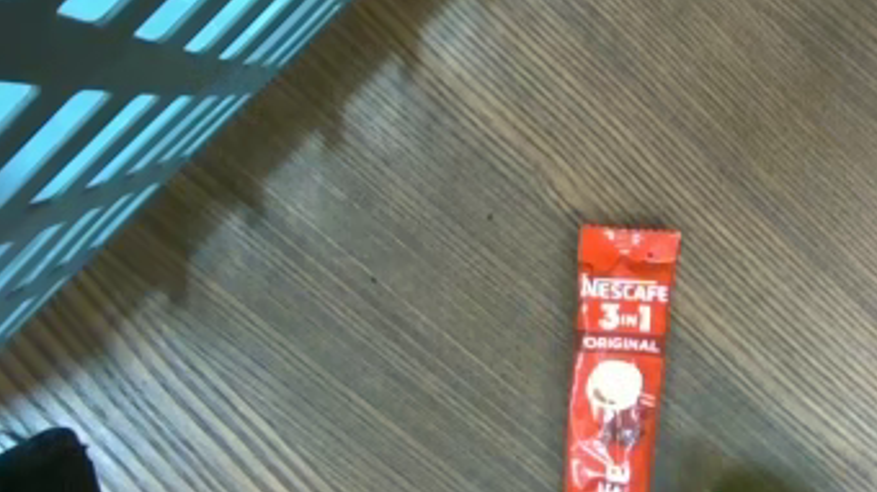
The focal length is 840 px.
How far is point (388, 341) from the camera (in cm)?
28.9
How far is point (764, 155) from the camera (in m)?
0.294
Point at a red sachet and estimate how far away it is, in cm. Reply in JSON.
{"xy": [628, 256], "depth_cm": 28.5}
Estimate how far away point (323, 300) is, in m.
0.288
